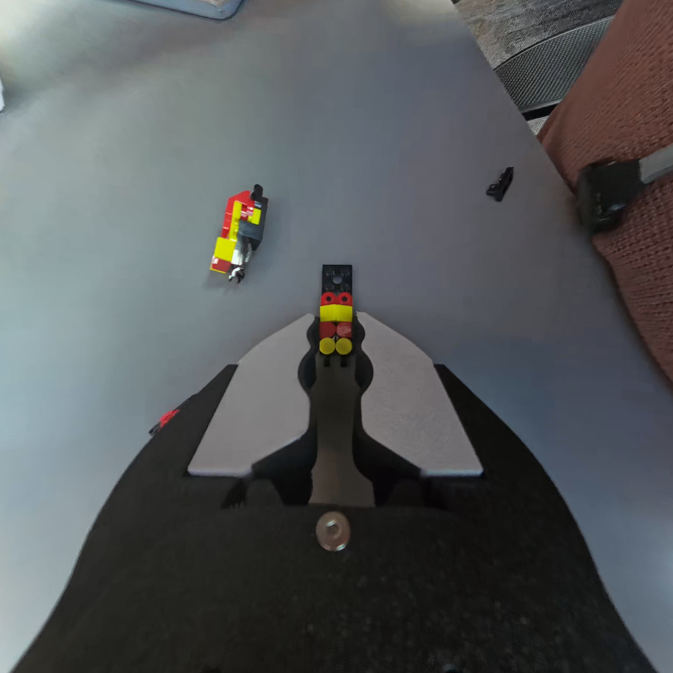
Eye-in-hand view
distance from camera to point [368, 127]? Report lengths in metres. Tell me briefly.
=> 0.173 metres, roughly.
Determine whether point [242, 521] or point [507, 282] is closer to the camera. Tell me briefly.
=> That would be point [242, 521].
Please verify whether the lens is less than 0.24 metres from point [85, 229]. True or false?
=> True.
